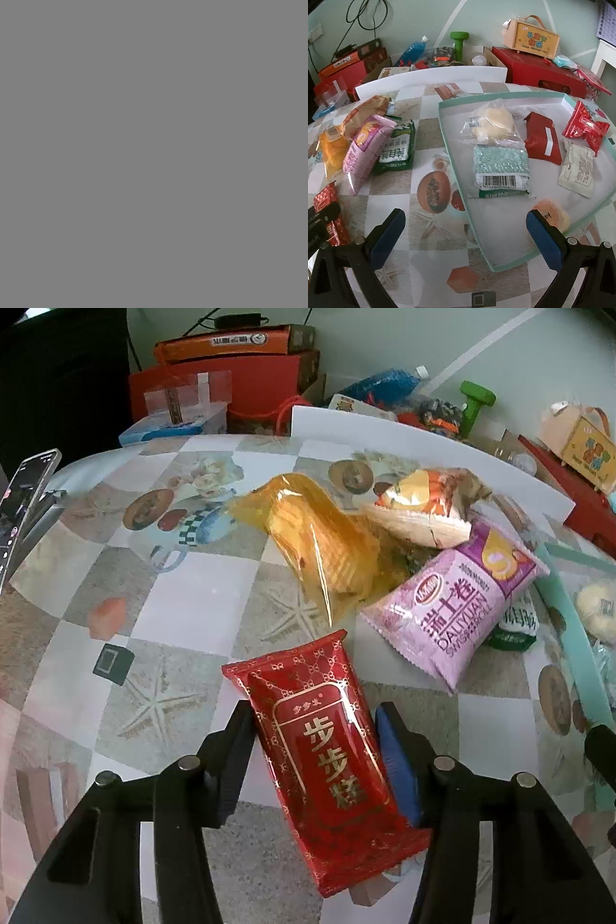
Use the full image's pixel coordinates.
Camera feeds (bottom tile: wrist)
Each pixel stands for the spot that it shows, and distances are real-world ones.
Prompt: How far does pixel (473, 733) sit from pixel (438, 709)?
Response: Approx. 2.5 centimetres

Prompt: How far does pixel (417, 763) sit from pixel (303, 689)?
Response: Approx. 5.7 centimetres

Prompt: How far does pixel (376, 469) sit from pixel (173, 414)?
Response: Approx. 28.4 centimetres

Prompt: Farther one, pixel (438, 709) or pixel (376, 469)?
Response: Pixel (376, 469)

